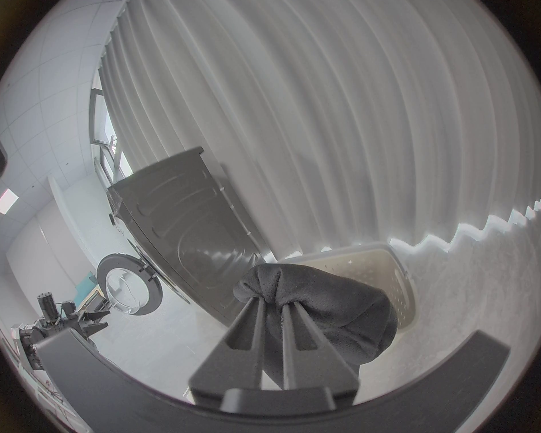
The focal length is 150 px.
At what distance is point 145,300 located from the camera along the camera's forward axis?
2.218 ft

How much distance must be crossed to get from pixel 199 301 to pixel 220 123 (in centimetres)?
81.1

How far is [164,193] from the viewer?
430 millimetres

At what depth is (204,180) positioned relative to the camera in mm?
570

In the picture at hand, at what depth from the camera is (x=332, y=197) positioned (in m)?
0.610

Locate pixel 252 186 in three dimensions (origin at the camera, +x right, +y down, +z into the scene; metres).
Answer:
(-0.101, -0.165, 0.802)

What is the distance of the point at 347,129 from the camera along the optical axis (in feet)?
1.526

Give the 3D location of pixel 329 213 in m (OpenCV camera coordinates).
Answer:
(0.293, -0.013, 0.706)

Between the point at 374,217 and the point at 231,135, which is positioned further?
the point at 231,135

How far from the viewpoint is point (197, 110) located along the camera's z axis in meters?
0.606

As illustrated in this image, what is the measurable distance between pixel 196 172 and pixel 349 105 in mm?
619

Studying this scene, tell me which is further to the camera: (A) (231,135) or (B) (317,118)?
(A) (231,135)

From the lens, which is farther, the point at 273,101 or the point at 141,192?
the point at 273,101

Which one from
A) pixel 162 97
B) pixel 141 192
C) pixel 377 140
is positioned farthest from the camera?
pixel 162 97

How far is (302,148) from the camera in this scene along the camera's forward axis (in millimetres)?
577

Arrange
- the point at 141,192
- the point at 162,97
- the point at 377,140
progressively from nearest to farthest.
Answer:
the point at 141,192, the point at 377,140, the point at 162,97

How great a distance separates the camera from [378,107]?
0.378 meters

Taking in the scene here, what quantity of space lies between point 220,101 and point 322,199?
2.333 feet

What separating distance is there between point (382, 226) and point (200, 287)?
797mm

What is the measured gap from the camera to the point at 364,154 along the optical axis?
0.460m

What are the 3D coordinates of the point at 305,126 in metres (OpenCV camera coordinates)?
(0.131, -0.330, 0.483)

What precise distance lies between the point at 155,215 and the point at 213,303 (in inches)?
15.22

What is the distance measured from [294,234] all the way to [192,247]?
518mm
